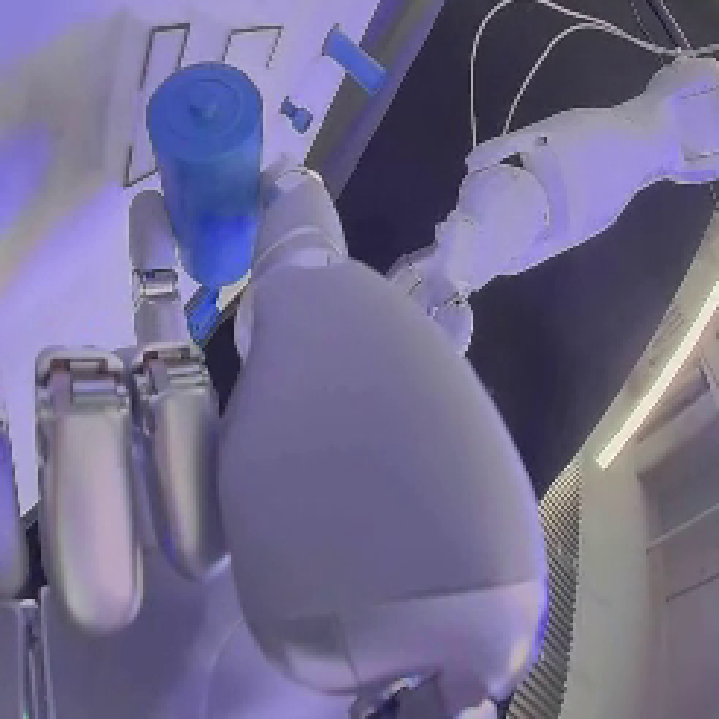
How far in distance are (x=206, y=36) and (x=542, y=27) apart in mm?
699

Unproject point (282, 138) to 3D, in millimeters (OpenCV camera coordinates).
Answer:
(-53, -131, 272)

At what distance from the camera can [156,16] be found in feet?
0.326

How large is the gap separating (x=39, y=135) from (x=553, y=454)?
55.63 inches

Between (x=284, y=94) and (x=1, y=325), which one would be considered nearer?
(x=1, y=325)

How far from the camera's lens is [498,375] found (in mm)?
1152

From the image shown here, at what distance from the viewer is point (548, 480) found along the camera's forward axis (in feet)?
4.269

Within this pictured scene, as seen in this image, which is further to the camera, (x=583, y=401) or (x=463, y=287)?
(x=583, y=401)

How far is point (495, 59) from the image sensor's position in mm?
629

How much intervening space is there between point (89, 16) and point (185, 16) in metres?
0.044

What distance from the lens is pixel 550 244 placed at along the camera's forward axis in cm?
39.0

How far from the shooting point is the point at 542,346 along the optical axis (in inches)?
42.48

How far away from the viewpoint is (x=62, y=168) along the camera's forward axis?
102mm

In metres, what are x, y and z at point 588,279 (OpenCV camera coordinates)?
(0.599, -0.145, 0.957)

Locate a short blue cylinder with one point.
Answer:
(208, 162)

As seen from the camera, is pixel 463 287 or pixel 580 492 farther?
pixel 580 492

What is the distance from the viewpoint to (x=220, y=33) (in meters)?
0.136

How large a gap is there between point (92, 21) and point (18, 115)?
0.104 feet
